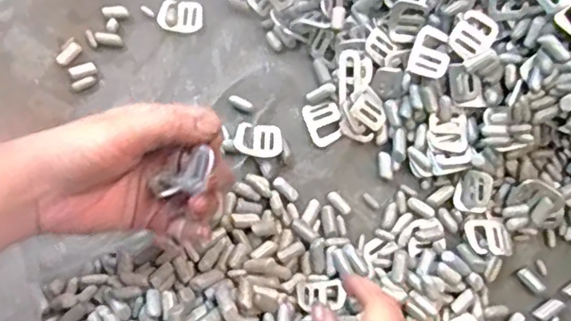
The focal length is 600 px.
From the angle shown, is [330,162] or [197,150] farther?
[330,162]

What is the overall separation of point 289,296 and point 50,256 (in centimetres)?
16.0

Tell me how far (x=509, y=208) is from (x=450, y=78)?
0.329 feet

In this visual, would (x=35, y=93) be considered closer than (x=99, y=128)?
No

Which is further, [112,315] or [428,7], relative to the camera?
[428,7]

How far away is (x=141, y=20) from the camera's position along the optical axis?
0.464 meters

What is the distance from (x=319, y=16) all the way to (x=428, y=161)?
135 millimetres

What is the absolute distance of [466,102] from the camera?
415 millimetres

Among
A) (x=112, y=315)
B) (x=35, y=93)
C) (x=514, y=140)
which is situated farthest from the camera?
(x=35, y=93)

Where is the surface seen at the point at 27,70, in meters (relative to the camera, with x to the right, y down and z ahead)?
(-0.195, -0.068, 0.450)

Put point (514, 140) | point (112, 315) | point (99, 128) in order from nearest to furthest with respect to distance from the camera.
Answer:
1. point (99, 128)
2. point (112, 315)
3. point (514, 140)

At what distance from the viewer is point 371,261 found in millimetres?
416

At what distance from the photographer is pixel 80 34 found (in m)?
0.458

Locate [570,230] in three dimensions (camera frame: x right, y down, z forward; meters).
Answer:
(0.203, 0.050, 0.425)

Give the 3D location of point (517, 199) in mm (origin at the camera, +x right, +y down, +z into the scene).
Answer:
(163, 27, 420)

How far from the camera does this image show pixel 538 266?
425 millimetres

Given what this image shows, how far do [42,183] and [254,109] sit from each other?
6.75 inches

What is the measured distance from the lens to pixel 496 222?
1.380 ft

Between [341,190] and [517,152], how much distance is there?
12.5cm

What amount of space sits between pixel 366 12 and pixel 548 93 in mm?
136

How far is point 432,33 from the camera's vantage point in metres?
0.410

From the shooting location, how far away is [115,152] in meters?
0.314

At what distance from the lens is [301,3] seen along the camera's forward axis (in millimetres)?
451
